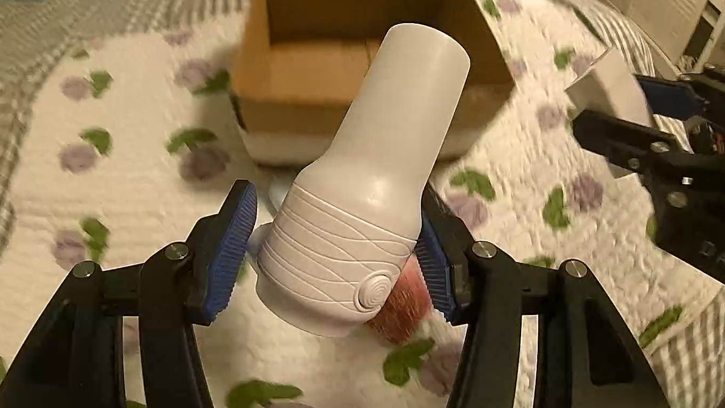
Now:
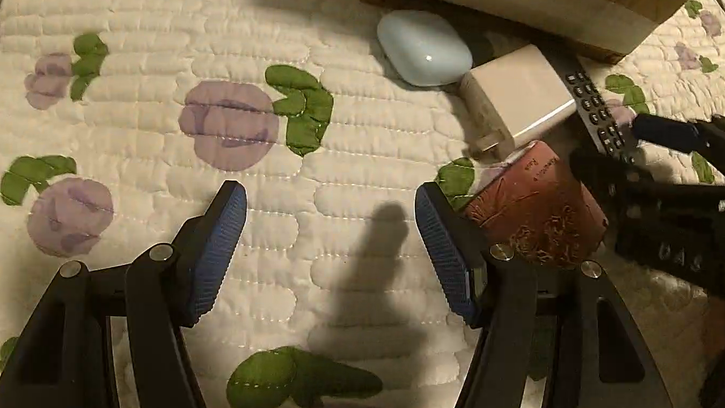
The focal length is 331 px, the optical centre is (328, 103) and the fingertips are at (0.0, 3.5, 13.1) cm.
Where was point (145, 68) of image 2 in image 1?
[136, 241]
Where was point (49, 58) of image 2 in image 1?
[63, 234]
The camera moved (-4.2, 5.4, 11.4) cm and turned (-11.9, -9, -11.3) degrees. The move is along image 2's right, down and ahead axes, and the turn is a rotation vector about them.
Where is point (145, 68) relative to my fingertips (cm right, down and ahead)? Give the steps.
Match in image 1: (136, 241)
Lens distortion: too large to triangulate
Estimated depth ≈ 15.7 cm
Right of the camera ≈ -9.8 cm
Down from the camera ≈ -1.9 cm
Offset = (right, down, depth) - fingertips = (-9.8, -1.9, 15.7) - (0.0, 3.5, 13.1) = (-9.8, -5.4, 2.6) cm
Between the fingers? no
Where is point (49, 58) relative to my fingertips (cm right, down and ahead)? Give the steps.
Match in image 1: (63, 234)
Lens distortion: too large to triangulate
Estimated depth ≈ 15.5 cm
Right of the camera ≈ -18.0 cm
Down from the camera ≈ -2.9 cm
Offset = (right, down, depth) - fingertips = (-18.0, -2.9, 15.5) - (0.0, 3.5, 13.1) = (-18.0, -6.4, 2.4) cm
Between the fingers? no
